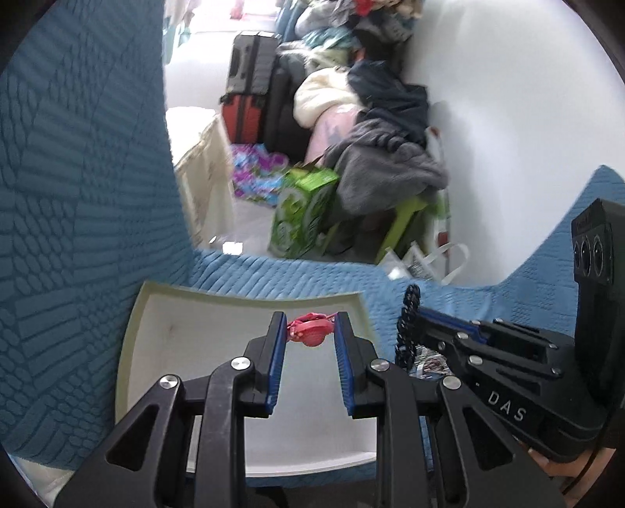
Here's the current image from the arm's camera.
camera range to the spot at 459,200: 76 centimeters
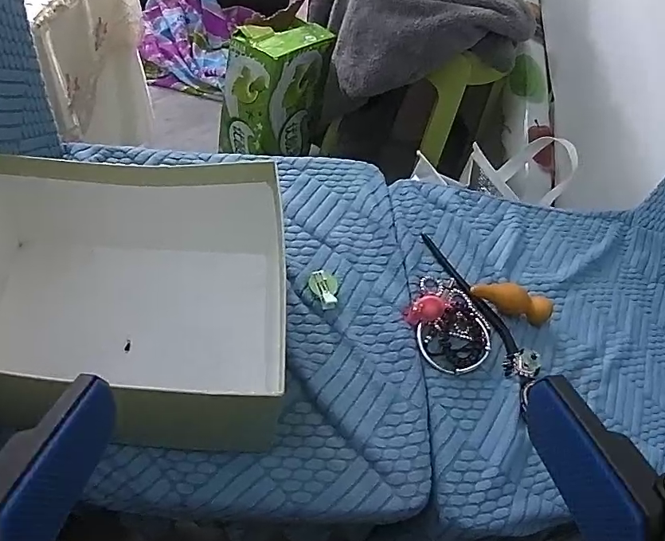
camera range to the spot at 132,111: 83 centimeters
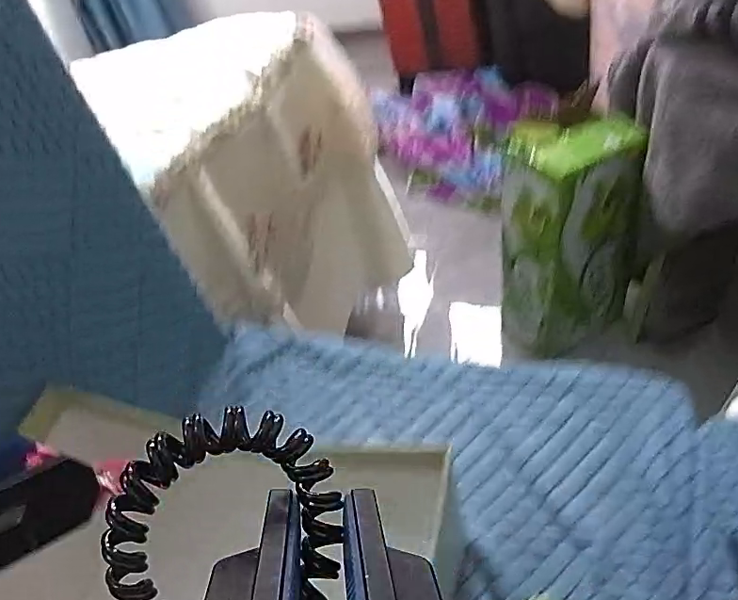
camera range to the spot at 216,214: 50 centimeters
